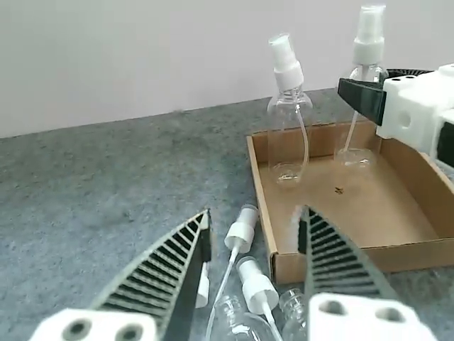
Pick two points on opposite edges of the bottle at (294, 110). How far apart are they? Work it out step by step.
True size: about 3.9 cm
Endpoints: (267, 110), (311, 110)
Apparent size = 311 - 267 = 44 px
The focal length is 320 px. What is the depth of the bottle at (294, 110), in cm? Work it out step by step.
Depth = focal length * true size / apparent size = 320 * 3.9 / 44 = 28.4 cm
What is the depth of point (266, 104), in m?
0.462
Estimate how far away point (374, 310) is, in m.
0.074
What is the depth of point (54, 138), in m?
0.453
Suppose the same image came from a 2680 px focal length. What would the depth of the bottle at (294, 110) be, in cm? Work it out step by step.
Depth = focal length * true size / apparent size = 2680 * 3.9 / 44 = 237.5 cm
